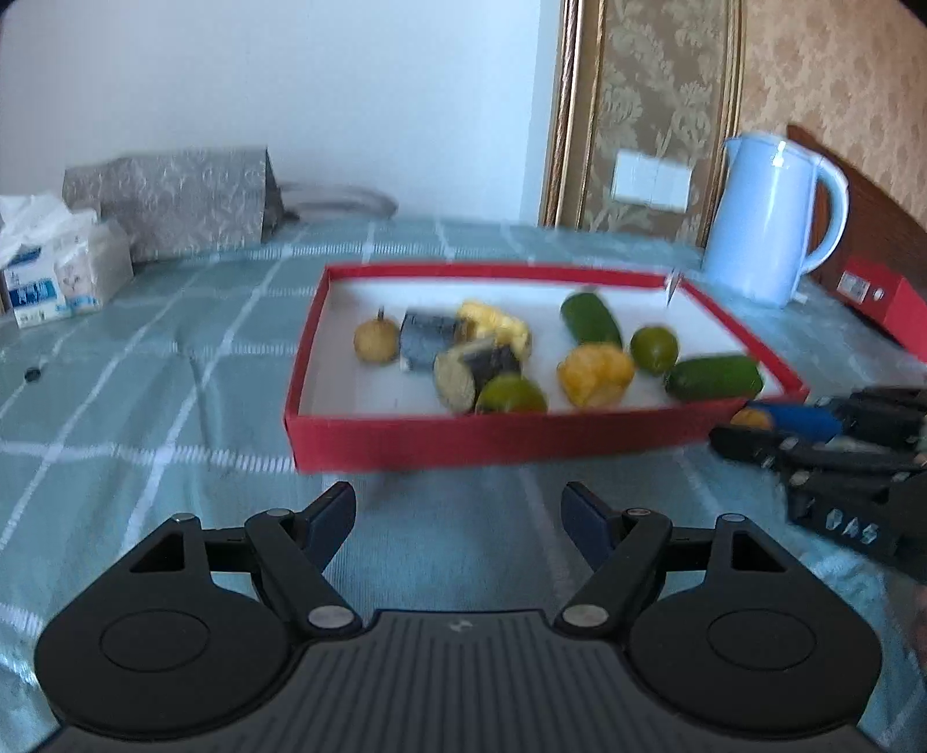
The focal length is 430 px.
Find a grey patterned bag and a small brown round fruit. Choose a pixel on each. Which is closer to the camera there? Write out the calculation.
Grey patterned bag: pixel (174, 203), depth: about 38.6 cm
Small brown round fruit: pixel (375, 343), depth: about 24.5 cm
Depths: 24.5 < 38.6
Closer: small brown round fruit
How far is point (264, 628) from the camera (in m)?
0.053
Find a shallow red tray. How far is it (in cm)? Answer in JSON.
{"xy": [493, 438], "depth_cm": 18.4}
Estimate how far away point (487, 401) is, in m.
0.192
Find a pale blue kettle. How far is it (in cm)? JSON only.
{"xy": [771, 220], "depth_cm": 44.1}
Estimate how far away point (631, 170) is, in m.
0.667
